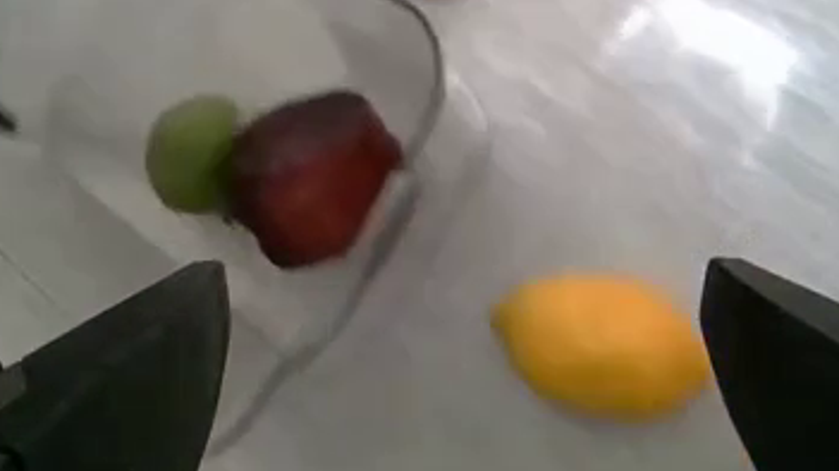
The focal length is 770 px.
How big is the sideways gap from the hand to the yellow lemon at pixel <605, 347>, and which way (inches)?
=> right: 2.7 in
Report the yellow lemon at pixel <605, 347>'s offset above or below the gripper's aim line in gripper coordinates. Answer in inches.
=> down: 4.1 in
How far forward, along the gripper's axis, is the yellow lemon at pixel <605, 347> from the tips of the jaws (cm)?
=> 14.1 cm
